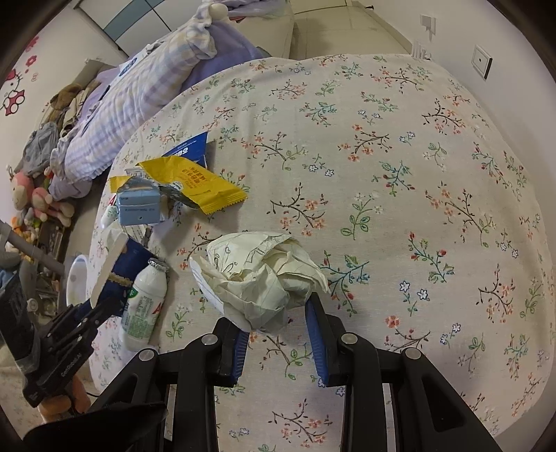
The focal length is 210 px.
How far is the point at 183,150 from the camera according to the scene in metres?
0.251

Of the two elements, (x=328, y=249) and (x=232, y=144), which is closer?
(x=328, y=249)

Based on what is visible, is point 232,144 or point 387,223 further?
point 232,144

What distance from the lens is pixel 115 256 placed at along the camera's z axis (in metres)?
0.173

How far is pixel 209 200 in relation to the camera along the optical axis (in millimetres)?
193

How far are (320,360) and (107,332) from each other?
35.6 cm

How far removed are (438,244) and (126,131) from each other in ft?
2.416

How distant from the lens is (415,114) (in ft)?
0.598

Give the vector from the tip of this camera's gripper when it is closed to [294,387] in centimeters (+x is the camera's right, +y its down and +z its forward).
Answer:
(1.1, 8.4, 2.4)

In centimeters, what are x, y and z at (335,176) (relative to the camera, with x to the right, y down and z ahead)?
(5.4, -6.7, 19.6)

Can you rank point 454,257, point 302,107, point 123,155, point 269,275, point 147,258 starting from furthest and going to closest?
point 123,155, point 302,107, point 147,258, point 454,257, point 269,275

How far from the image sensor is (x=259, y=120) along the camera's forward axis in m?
0.248

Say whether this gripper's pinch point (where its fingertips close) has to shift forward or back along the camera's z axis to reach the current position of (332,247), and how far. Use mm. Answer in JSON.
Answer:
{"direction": "forward", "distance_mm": 50}

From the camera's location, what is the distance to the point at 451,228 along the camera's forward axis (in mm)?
147

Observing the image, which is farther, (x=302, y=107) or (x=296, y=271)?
(x=302, y=107)

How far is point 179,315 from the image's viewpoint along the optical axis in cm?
20.5

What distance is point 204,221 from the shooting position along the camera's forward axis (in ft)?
0.743

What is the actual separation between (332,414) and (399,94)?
0.359m

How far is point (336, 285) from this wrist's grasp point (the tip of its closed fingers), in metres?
0.060

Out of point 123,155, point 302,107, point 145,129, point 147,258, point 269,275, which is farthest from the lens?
point 123,155

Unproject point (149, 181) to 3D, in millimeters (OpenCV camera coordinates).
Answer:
(-138, -67, 190)

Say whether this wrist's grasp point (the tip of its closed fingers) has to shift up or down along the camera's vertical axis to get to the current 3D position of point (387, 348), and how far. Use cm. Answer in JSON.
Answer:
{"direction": "down", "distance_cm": 4.6}

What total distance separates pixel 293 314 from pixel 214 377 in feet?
0.378

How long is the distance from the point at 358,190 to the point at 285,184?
0.235 ft

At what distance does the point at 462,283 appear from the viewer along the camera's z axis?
13.2 cm

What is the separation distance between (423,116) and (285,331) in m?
0.280

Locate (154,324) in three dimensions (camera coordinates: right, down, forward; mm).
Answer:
(-149, 95, 212)
